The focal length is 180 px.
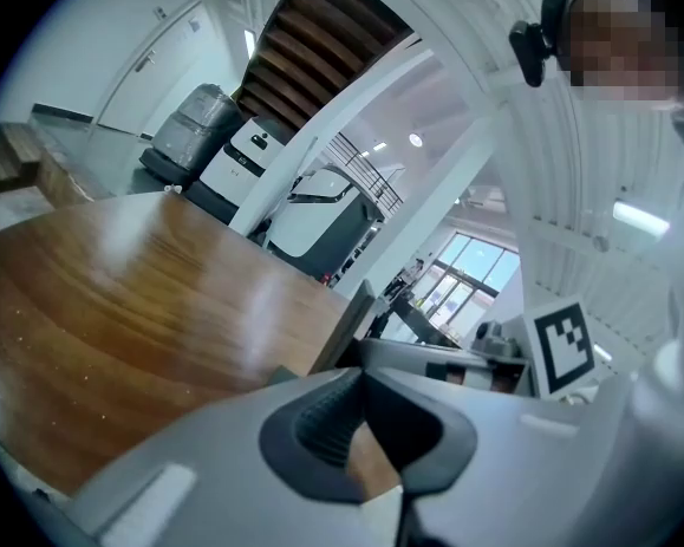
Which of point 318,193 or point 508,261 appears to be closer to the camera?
point 318,193

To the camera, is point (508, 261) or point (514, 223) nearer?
point (514, 223)

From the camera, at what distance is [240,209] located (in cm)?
97.0

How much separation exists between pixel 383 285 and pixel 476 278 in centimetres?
588.8

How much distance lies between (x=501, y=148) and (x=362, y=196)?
4.861ft

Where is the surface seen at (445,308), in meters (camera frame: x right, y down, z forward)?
(3.650, 1.240, 5.602)

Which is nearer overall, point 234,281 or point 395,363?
point 395,363

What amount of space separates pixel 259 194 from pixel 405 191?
6.66m

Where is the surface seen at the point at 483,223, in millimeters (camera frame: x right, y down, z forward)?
(4753, -1740, 4901)

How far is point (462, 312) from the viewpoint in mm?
5114

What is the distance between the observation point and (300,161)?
95.3 centimetres

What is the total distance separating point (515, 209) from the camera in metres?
1.55

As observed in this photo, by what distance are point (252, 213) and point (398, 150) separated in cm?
662.8

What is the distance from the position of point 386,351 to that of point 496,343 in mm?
88

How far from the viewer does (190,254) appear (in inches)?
10.36

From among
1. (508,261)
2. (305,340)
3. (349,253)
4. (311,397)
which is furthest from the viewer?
(508,261)

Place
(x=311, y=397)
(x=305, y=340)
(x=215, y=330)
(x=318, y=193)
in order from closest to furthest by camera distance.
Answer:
(x=311, y=397) → (x=215, y=330) → (x=305, y=340) → (x=318, y=193)

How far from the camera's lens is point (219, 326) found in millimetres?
198

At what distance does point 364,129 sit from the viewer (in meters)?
5.41

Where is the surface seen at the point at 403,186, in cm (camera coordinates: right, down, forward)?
(233.4, -342.3, 630.4)

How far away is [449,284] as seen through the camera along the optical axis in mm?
5861

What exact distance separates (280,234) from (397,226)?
0.86 m

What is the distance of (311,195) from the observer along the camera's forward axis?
129.6 centimetres
